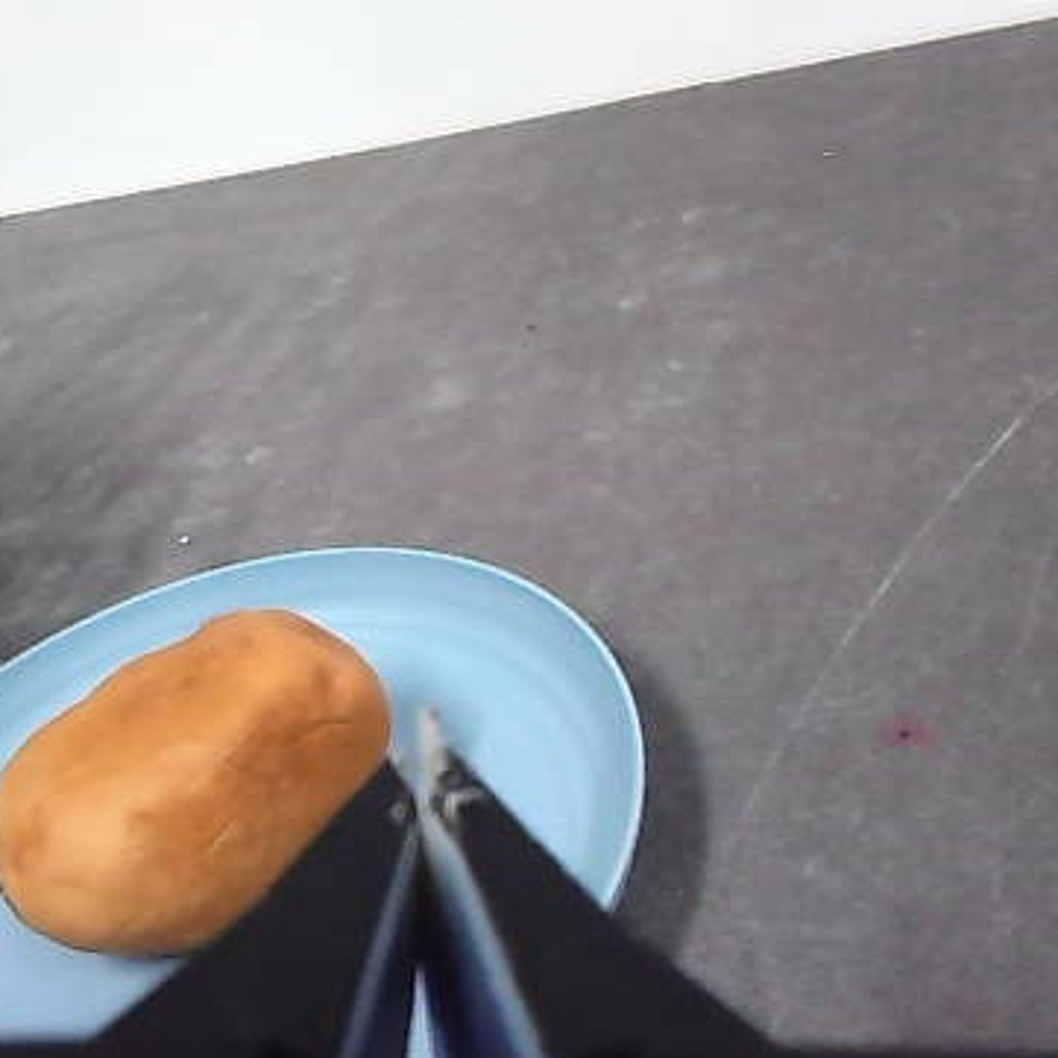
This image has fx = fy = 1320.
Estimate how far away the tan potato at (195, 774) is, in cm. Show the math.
Physical span: about 8.8 cm
Opposite edges: (27, 921), (345, 643)
Span in the image = sqrt((345 - 27)^2 + (921 - 643)^2) = 422 px
Depth = focal length * physical span / span in the image = 1320 * 8.8 / 422 = 27.5 cm
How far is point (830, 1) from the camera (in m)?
0.697
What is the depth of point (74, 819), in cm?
26.5
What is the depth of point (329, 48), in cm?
78.4
